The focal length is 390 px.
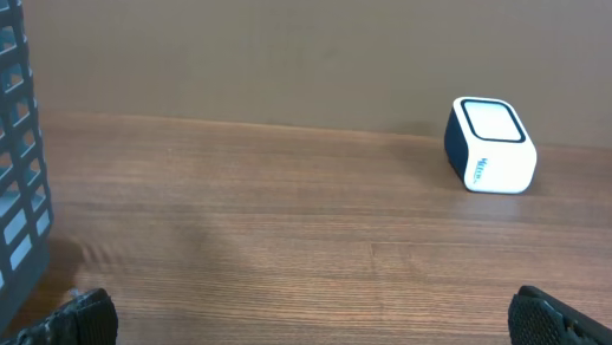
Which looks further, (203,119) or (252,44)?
(203,119)

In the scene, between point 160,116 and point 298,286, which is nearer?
point 298,286

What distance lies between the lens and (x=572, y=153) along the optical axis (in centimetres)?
61.4

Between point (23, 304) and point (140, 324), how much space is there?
0.090 m

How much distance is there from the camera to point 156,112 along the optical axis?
0.611 m

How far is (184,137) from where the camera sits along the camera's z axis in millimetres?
556

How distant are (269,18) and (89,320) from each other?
1.712ft

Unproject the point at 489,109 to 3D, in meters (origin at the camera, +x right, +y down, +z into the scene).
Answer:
(0.251, -0.086, 0.515)

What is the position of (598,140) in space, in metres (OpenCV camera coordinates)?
(0.499, -0.056, 0.636)

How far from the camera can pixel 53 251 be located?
340mm

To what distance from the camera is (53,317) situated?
76 mm

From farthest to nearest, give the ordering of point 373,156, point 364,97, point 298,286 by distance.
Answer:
point 364,97, point 373,156, point 298,286

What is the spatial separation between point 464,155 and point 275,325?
0.322 m

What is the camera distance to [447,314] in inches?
12.23

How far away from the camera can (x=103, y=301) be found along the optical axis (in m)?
0.089

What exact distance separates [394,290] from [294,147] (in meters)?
0.281

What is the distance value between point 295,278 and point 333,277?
34 mm

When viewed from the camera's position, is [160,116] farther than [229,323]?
Yes

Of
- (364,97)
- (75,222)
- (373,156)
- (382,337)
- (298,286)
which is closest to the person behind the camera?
(382,337)

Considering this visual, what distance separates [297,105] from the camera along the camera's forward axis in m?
0.606

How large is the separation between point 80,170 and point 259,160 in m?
0.213

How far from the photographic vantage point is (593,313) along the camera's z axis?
0.321 metres

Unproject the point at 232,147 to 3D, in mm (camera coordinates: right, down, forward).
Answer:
(-103, -36, 541)
